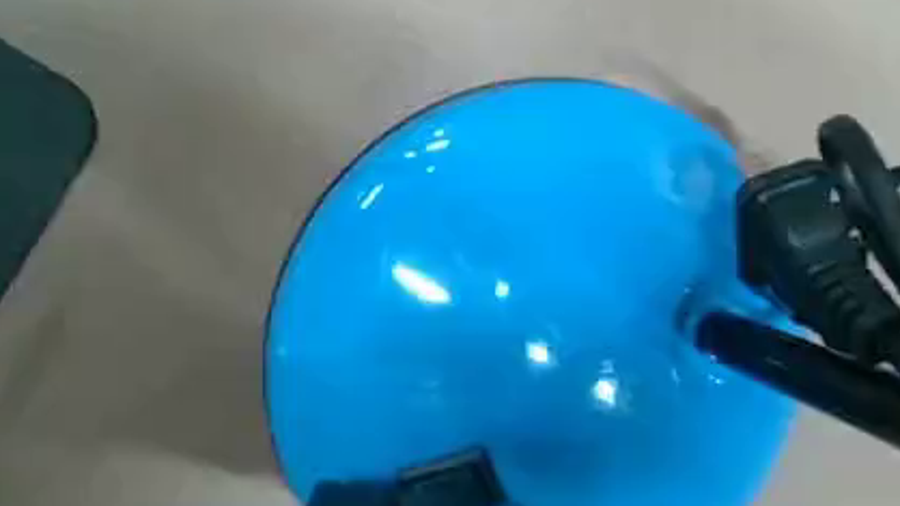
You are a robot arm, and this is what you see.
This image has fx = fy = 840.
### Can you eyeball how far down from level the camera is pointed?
Around 73°

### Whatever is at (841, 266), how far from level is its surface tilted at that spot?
Around 57°

